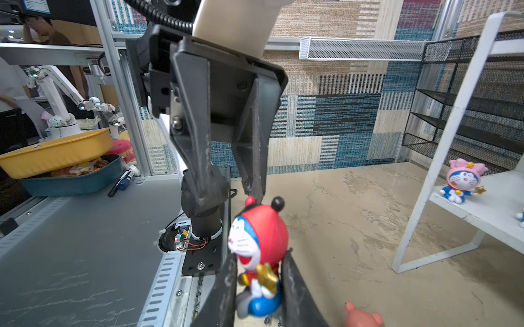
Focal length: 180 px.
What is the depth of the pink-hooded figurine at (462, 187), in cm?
21.4
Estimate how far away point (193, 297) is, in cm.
30.4
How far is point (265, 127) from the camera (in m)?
0.12
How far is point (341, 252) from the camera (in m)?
0.37
